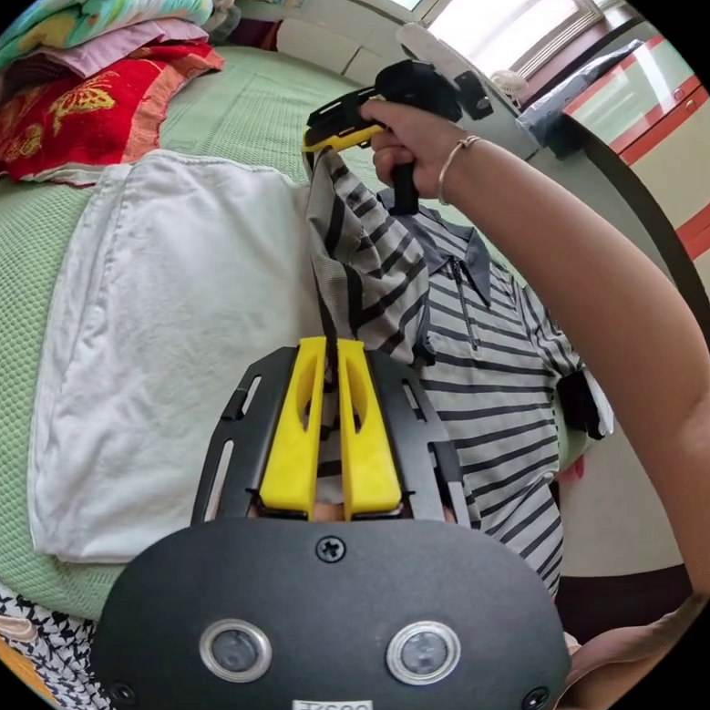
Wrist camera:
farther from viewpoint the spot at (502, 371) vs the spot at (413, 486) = The spot at (502, 371)
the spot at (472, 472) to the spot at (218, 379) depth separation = 11.3 cm
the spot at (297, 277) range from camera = 22.8 cm
